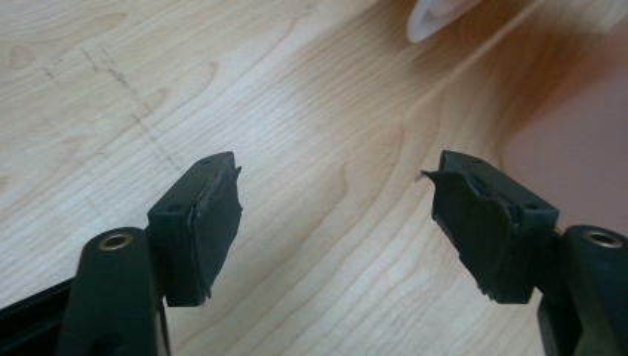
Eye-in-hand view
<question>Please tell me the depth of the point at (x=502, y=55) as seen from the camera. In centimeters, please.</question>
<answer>23.9 centimetres.</answer>
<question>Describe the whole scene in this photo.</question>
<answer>Two dark gripper fingers with worn, ragged edges reach in from the lower left and right over a light surface with a wood-grain pattern. A blurry pinkish object fills part of the right side, and part of a pale object with a rounded edge shows at the top. Some faint dark marks run across the surface on the left.</answer>
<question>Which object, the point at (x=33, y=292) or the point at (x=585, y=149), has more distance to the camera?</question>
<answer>The point at (x=585, y=149).</answer>
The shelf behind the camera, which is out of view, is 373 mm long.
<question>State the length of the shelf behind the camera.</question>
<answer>373 mm</answer>
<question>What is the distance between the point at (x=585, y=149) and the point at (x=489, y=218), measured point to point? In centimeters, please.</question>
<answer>12.4 centimetres.</answer>
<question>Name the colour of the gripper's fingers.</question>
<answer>The gripper's fingers are black.</answer>
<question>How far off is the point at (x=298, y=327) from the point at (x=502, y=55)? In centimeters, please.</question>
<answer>23.6 centimetres.</answer>
